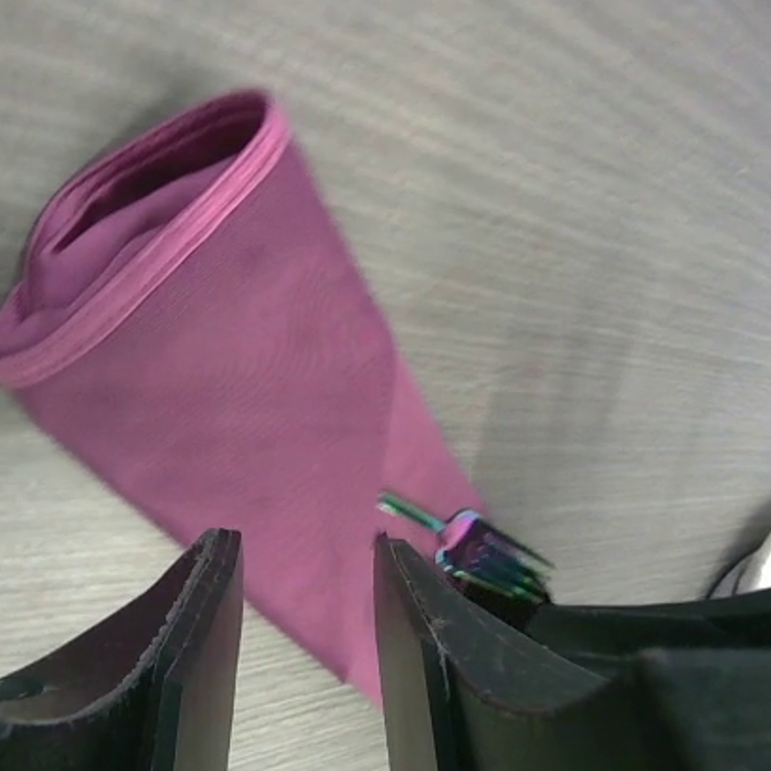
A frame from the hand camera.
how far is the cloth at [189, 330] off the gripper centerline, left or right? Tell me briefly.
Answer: Close to 2.7 cm left.
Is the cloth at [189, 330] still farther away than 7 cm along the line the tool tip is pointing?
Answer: No.
